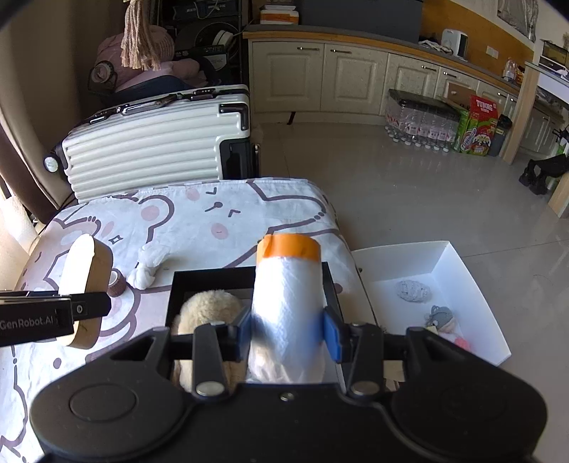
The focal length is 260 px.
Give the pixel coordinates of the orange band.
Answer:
(289, 247)

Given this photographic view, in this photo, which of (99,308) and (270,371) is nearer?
(270,371)

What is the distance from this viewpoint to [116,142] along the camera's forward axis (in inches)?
18.10

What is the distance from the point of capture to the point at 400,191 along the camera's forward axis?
905 mm

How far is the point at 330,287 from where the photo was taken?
328 mm

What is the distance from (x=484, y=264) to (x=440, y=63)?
1212 mm

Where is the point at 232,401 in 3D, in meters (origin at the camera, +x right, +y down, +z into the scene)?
(-0.013, 0.035, 0.052)

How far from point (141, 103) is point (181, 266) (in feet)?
1.320

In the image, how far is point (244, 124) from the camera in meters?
0.505

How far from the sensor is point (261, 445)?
0.040 meters

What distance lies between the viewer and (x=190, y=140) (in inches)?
19.87

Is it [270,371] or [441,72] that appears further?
[441,72]

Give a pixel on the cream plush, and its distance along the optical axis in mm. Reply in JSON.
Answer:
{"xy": [208, 310], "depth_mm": 278}

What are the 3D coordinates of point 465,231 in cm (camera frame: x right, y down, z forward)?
(60.2, -5.6, 77.0)

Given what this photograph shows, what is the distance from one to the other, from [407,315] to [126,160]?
72.6 centimetres

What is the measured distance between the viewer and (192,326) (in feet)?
0.859

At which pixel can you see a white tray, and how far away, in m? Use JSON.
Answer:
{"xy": [459, 264], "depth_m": 0.513}

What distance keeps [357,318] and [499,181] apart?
133.2 centimetres

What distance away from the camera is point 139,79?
0.566m

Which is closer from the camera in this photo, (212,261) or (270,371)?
(270,371)
